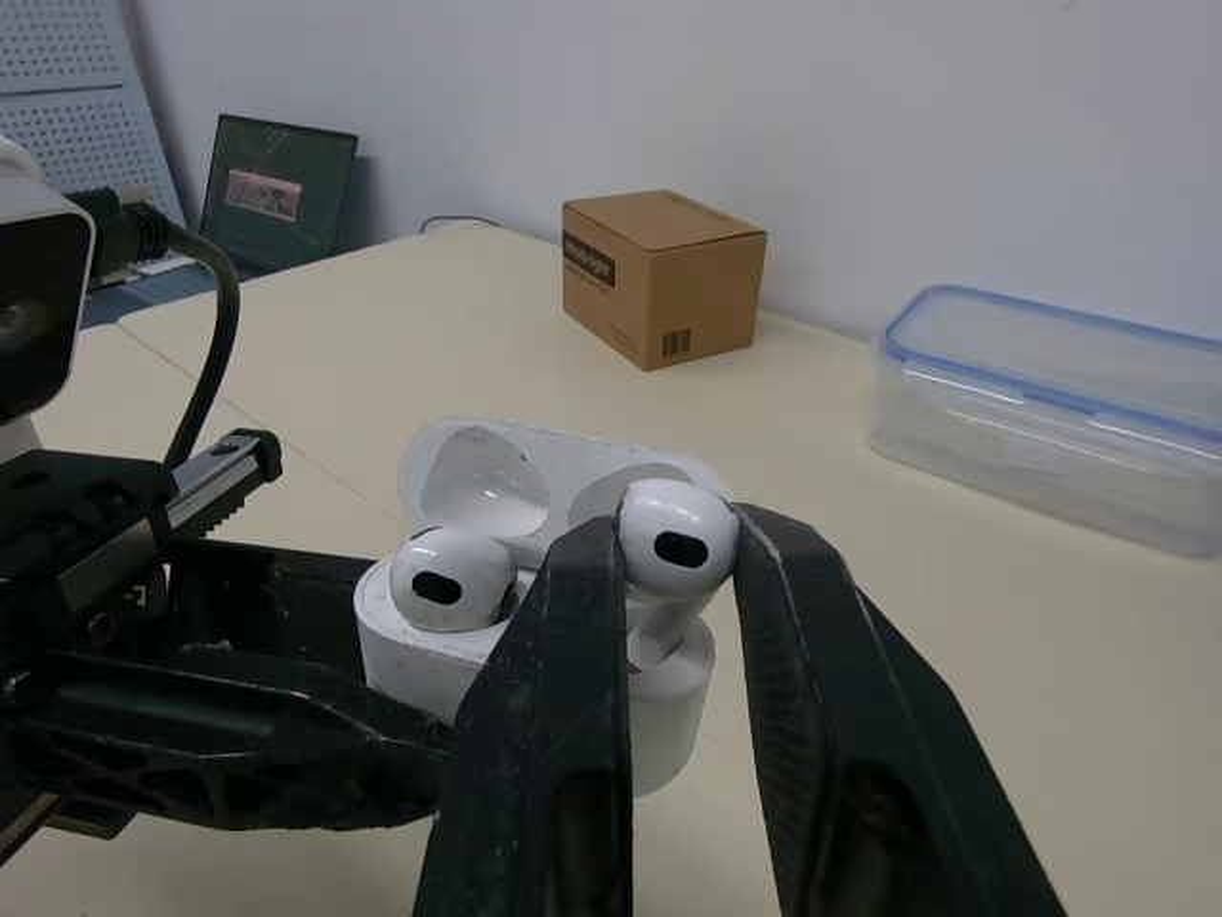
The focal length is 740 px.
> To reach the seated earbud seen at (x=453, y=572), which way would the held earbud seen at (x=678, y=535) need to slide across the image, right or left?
Left
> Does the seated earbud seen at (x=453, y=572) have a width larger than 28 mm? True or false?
False
